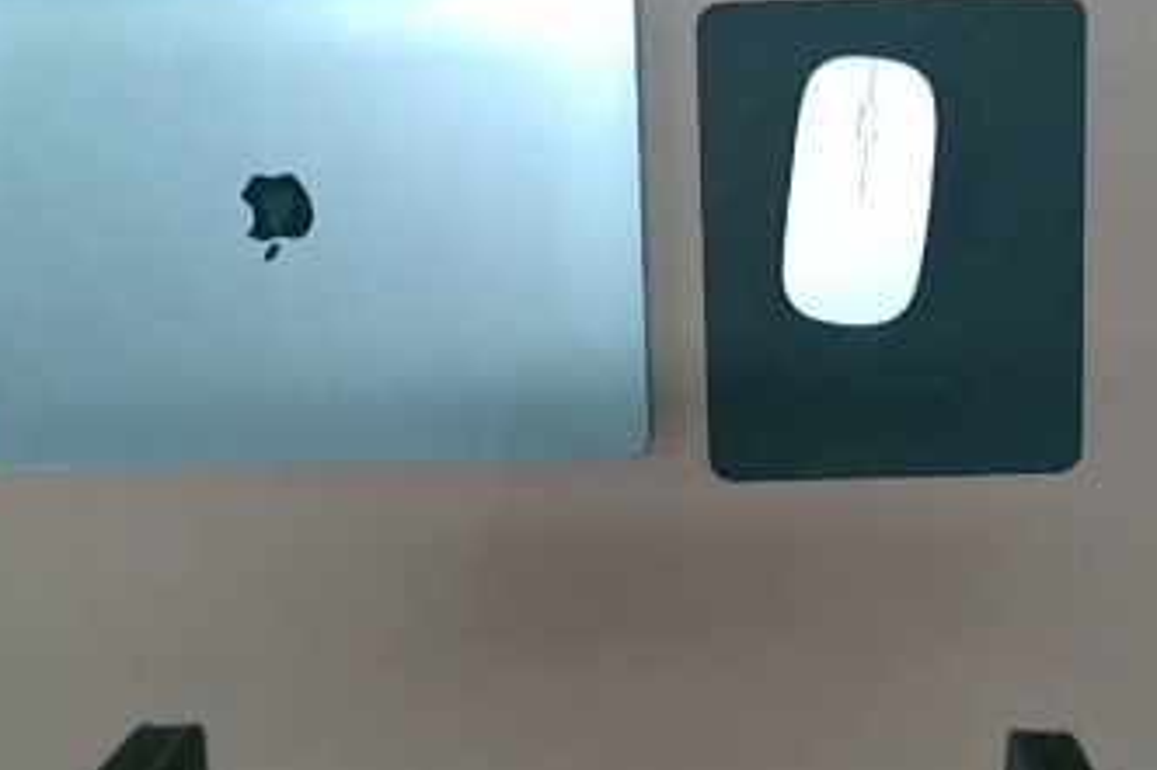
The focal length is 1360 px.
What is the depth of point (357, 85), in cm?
56.1
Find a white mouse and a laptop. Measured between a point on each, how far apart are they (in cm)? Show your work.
White mouse: pixel (866, 148), depth ≈ 57.0 cm
Laptop: pixel (270, 217), depth ≈ 56.9 cm
Difference across the image ≈ 25.3 cm
Depth difference = 57.0 - 56.9 = 0.1 cm
Straight-line distance = √(difference across the image² + depth difference²) = √(25.3² + 0.1²) = 25.3 cm
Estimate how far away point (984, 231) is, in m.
0.57
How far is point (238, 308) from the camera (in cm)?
57.5
